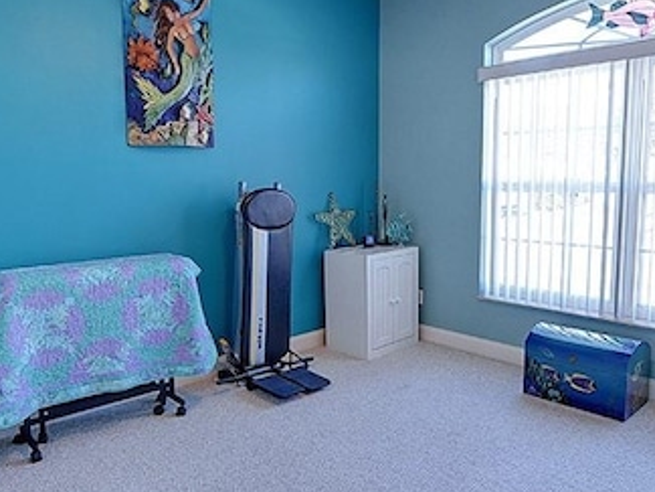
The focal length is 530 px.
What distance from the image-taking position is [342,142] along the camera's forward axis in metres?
4.26

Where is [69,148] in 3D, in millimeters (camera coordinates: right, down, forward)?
(-1418, -533, 2862)

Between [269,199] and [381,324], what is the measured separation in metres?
1.32

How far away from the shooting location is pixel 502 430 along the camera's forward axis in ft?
9.38

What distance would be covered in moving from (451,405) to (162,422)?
5.38ft

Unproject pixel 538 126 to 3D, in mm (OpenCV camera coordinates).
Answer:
(1402, -798, 3612)

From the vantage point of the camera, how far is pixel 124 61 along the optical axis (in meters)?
3.01

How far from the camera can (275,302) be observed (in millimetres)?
3536

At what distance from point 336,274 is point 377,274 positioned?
320mm

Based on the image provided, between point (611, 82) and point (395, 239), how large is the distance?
1.86 m

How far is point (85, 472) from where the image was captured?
7.92 feet

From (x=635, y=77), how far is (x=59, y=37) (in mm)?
3226

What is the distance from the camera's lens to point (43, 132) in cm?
276

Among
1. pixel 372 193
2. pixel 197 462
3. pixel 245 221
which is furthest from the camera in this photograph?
pixel 372 193

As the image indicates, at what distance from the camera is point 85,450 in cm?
261

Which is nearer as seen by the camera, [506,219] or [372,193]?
[506,219]

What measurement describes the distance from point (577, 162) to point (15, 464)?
3561 mm

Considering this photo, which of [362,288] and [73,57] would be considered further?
[362,288]

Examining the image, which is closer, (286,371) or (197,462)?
(197,462)

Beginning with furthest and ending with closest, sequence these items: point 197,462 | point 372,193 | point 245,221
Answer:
1. point 372,193
2. point 245,221
3. point 197,462

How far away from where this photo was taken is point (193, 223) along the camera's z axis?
11.2 feet

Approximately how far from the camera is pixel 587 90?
3.36m

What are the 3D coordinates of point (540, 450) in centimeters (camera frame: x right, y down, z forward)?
(103, 98, 266)
